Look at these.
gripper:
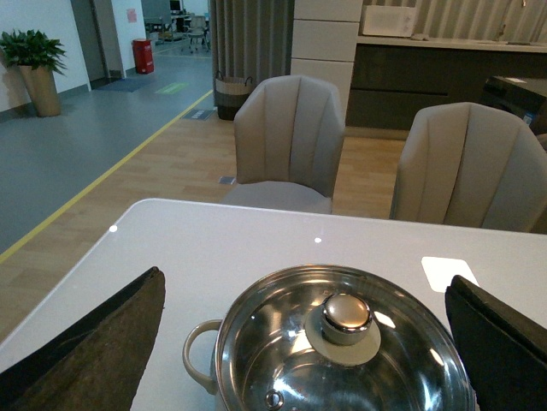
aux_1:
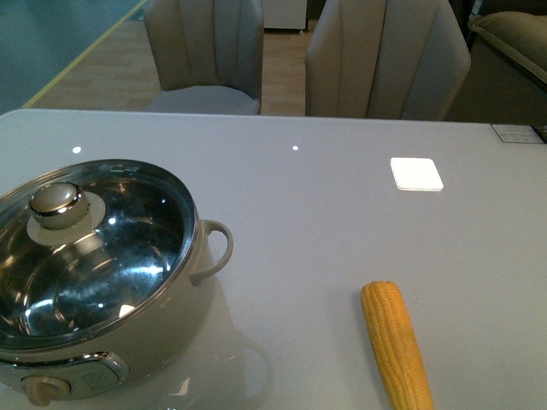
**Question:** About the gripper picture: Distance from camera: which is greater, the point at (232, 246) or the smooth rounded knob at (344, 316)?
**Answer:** The point at (232, 246).

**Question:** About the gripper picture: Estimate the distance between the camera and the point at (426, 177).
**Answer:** 46.0 inches.

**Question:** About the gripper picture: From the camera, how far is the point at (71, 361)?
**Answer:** 2.5 inches.

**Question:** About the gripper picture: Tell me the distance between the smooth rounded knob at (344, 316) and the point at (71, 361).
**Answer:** 10.3 inches.

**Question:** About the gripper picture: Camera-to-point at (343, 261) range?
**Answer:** 26.5 inches.

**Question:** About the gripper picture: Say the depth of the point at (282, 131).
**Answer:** 59.0 inches.

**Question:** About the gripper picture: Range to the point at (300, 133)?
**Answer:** 58.0 inches.

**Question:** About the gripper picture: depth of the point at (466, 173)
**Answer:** 45.9 inches.

